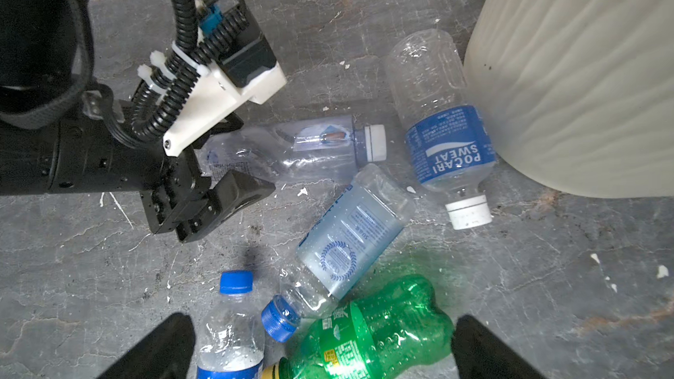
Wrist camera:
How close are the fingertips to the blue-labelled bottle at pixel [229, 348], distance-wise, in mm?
182mm.
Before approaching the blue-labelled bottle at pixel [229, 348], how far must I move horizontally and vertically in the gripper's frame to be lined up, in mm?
77mm left, 142mm down.
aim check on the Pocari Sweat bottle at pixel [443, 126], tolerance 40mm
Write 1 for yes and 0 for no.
0
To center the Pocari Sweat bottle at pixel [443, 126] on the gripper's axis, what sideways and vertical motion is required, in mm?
98mm right, 21mm up.
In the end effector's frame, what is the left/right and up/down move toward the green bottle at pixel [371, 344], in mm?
38mm right, 111mm down.
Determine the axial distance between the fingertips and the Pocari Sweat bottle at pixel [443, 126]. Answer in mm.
144mm.
